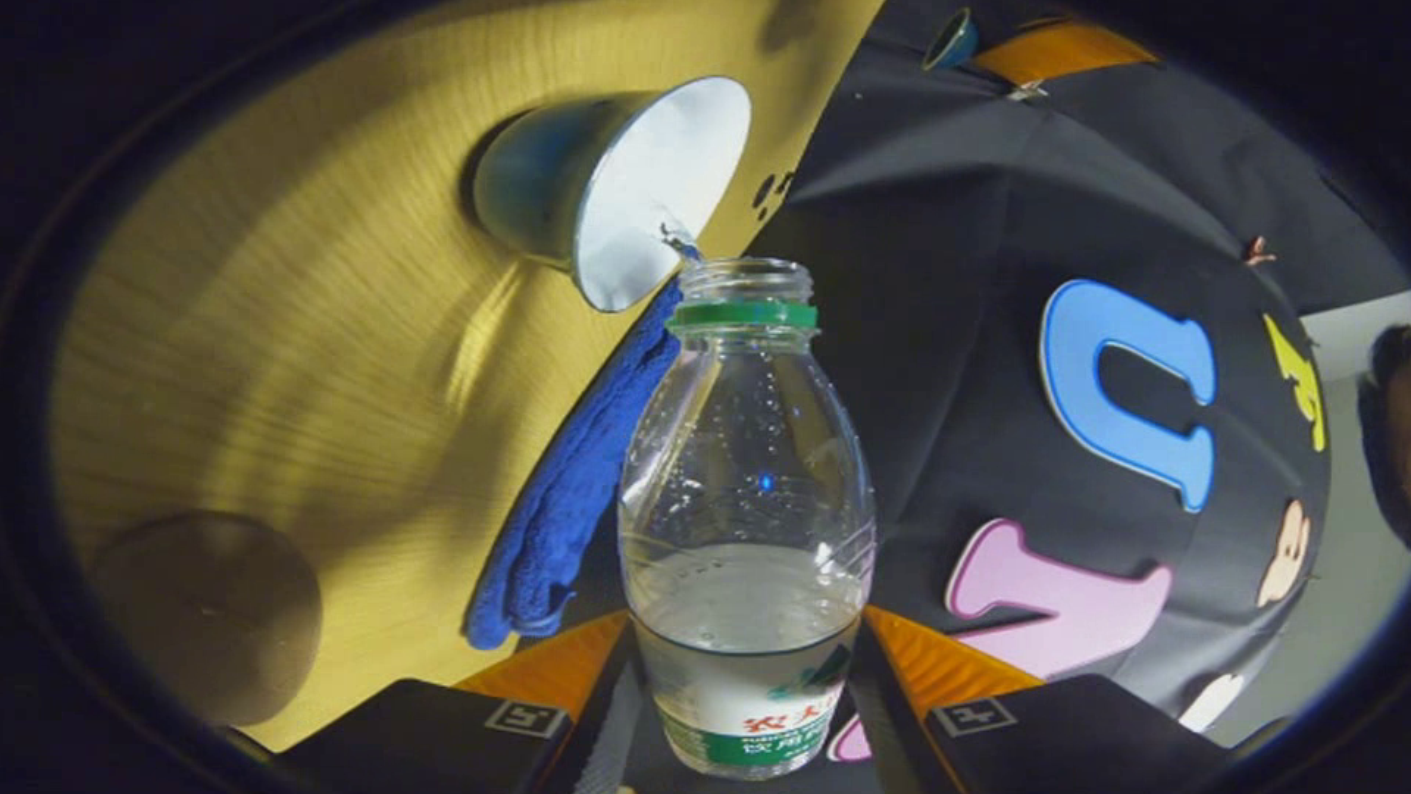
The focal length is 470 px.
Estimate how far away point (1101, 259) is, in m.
0.413
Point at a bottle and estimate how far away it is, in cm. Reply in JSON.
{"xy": [747, 497], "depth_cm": 10.1}
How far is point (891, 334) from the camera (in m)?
0.492
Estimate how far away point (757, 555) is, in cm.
10.2
